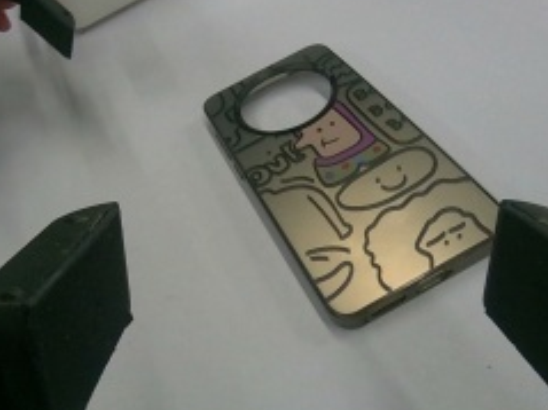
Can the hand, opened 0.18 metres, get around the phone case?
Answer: yes
